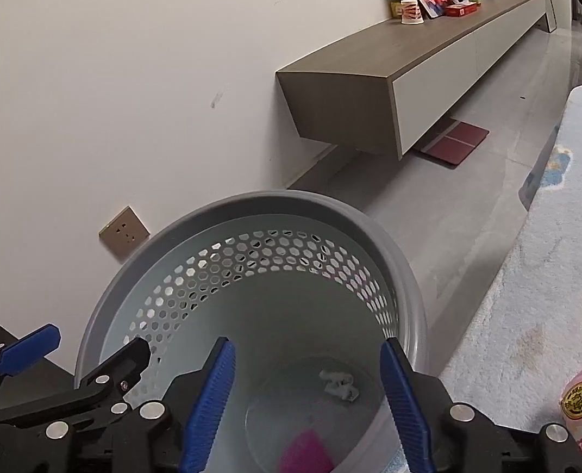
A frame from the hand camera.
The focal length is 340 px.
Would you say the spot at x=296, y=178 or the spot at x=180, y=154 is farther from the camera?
The spot at x=296, y=178
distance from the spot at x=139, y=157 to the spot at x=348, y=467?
0.664 metres
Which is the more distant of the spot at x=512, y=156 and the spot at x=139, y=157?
The spot at x=512, y=156
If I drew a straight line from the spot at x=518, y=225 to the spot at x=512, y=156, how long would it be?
0.316 metres
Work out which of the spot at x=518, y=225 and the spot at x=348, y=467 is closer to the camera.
The spot at x=348, y=467
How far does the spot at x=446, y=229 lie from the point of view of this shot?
0.771 metres
